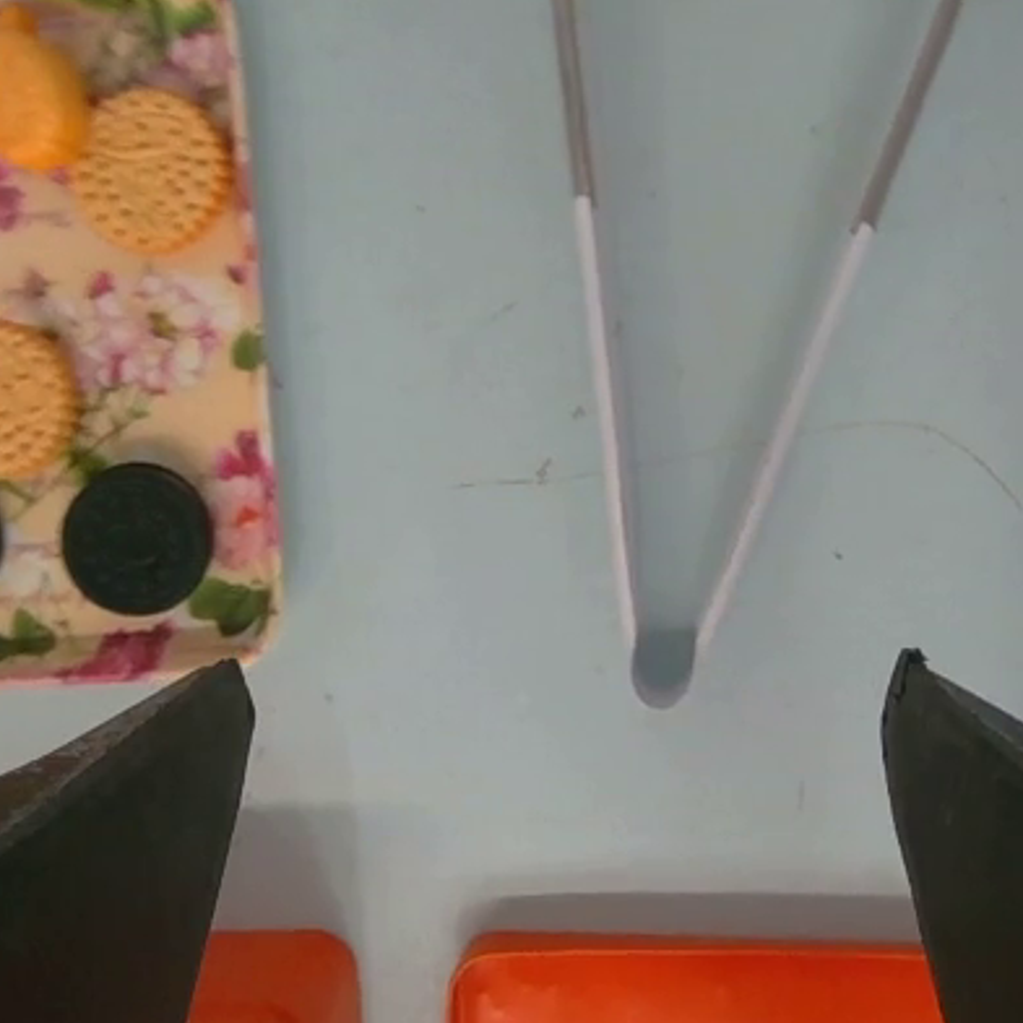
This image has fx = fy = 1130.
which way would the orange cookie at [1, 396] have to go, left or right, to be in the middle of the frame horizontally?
right
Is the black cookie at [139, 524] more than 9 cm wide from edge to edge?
no
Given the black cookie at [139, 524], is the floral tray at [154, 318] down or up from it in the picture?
up
